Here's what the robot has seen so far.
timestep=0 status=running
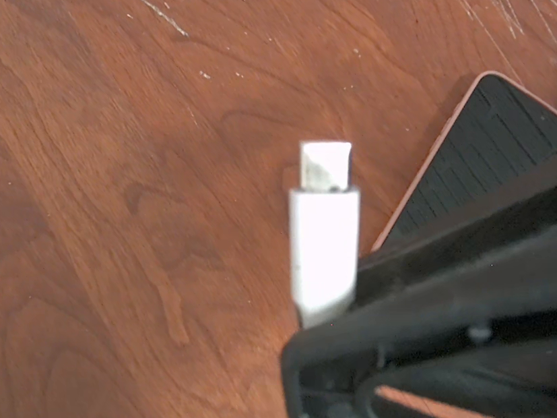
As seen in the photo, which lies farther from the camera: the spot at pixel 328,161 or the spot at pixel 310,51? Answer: The spot at pixel 310,51
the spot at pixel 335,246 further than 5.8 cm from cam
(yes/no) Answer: Yes
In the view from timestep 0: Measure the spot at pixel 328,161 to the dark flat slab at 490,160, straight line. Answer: 21.1 cm
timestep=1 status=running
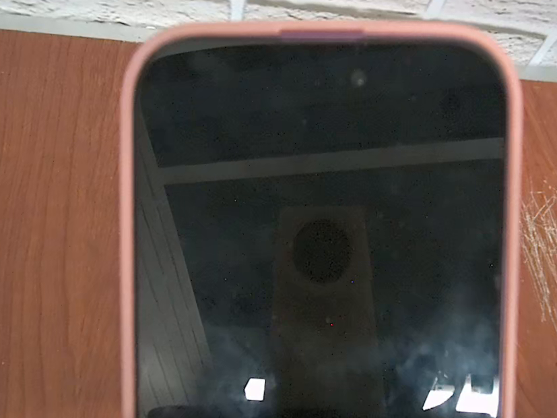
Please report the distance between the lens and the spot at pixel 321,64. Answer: 8.6 cm
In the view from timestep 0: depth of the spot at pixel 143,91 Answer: 24.6 cm
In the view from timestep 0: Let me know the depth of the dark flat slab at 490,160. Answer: 25.4 cm
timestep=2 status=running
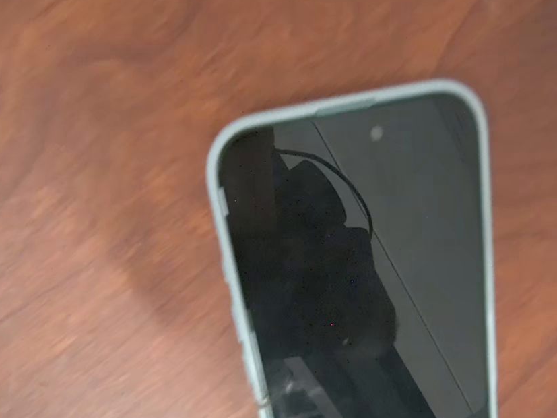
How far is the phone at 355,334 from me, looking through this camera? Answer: 13.1 cm
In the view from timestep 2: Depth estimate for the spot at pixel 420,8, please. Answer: 12.4 cm
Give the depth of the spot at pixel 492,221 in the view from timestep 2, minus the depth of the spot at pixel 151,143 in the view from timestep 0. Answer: -10.0 cm
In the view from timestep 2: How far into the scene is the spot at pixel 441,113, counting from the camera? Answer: 12.5 cm
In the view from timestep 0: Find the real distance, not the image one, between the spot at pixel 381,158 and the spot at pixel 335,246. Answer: 18.0 cm
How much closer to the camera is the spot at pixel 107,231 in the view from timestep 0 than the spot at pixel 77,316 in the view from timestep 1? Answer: 4.3 cm
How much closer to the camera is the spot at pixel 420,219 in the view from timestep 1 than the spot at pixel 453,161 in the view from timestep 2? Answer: 4.1 cm
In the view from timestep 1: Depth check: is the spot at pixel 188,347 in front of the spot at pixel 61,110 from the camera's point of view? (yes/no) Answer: Yes
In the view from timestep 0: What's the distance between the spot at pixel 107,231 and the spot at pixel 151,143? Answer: 4.7 cm
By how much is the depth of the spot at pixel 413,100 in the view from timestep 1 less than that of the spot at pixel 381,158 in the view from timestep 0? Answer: 16.4 cm
